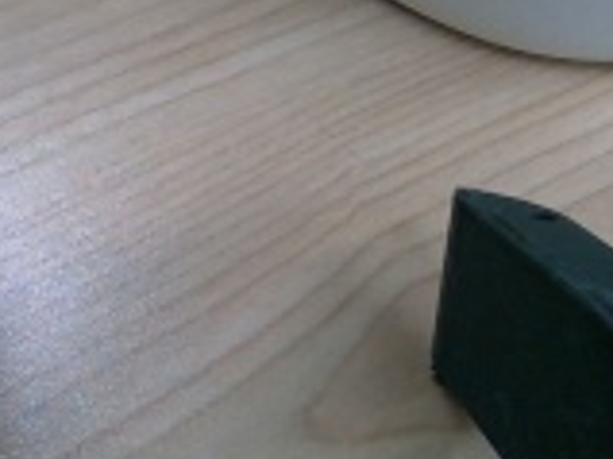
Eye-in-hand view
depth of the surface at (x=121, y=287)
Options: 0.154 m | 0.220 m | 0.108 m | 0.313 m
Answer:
0.108 m
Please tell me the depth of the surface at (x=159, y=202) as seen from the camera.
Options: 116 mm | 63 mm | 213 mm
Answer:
116 mm
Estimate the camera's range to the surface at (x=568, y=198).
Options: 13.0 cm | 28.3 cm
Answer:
13.0 cm
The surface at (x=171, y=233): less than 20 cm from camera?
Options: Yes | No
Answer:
Yes
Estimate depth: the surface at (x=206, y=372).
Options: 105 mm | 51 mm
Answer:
105 mm
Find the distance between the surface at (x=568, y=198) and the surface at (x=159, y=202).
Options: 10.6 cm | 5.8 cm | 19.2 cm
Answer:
5.8 cm
